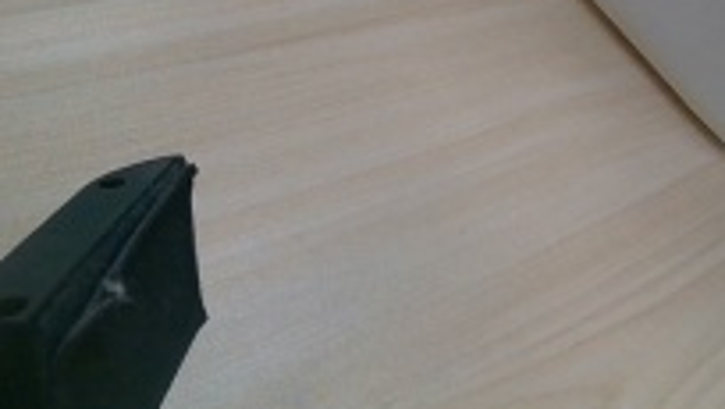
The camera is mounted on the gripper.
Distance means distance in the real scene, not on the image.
Distance, the point at (701, 360) to the point at (385, 304)? No need to be exact.
Answer: 0.09 m
From this vantage point, how far off is the point at (218, 254)? No need to be exact.
Answer: 0.17 m
Along the viewing direction, how far away is the point at (509, 183)? No need to be exact.
Answer: 0.21 m
